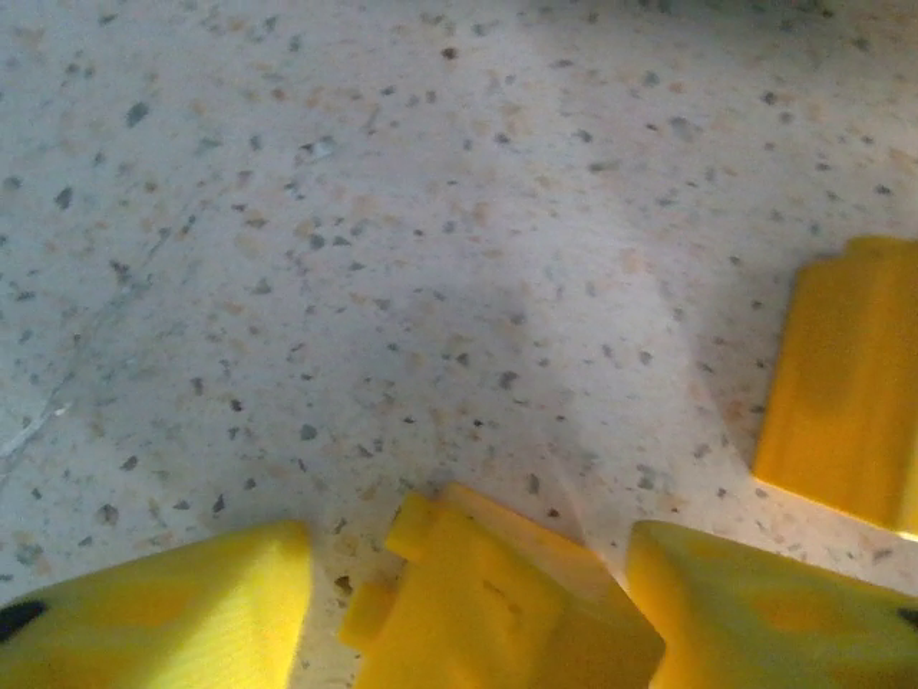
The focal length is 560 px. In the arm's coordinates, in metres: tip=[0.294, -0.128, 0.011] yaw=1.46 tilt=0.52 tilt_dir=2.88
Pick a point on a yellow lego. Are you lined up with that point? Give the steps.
Yellow lego: at (495, 605)
Spot straight below the gripper: (466, 548)
Offset right in the picture ≈ 0.002 m
Offset up in the picture ≈ 0.000 m
Picture right, in the arm's axes = (cos(yaw), sin(yaw)) = (cos(1.46), sin(1.46)) = (0.111, 0.994)
Picture up, in the arm's axes = (-sin(yaw), cos(yaw)) = (-0.994, 0.111)
Move = offset right × picture right + offset up × picture up = 0.002 × (0.111, 0.994) + 0.000 × (-0.994, 0.111) = (0.000, 0.002) m
Target = tip + move = (0.294, -0.128) + (0.000, 0.002) = (0.294, -0.126) m
Length of the move = √(0.000² + 0.002²) = 0.002 m
Lined up (within 0.02 m)? 0.002 < 0.02, so yes
